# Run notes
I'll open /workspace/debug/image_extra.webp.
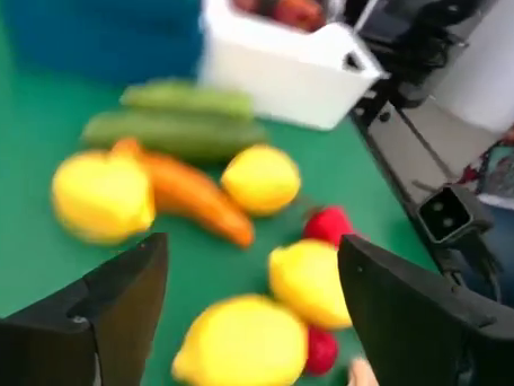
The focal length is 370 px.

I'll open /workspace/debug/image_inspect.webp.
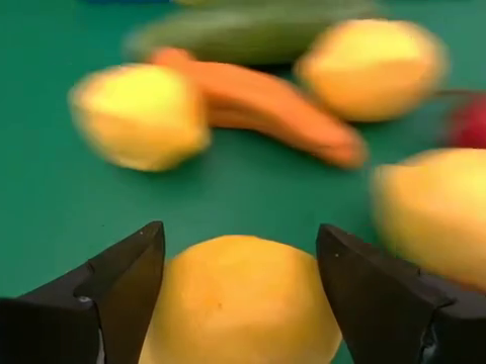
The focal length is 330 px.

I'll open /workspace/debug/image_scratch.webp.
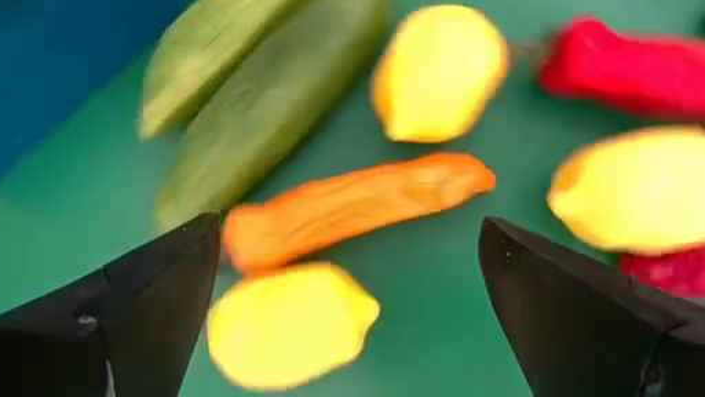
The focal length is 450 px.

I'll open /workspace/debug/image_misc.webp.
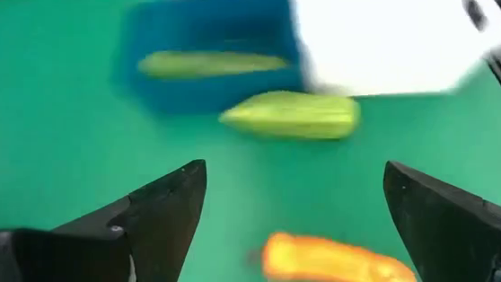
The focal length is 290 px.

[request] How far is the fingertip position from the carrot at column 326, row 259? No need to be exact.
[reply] ~14 centimetres.
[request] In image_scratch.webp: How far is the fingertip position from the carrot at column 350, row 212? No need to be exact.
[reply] ~7 centimetres.
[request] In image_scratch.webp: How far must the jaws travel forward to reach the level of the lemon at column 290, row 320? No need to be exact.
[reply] ~4 centimetres.
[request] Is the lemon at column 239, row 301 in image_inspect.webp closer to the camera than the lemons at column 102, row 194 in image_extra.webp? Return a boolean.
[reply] True
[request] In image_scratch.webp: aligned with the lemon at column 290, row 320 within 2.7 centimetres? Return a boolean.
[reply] False
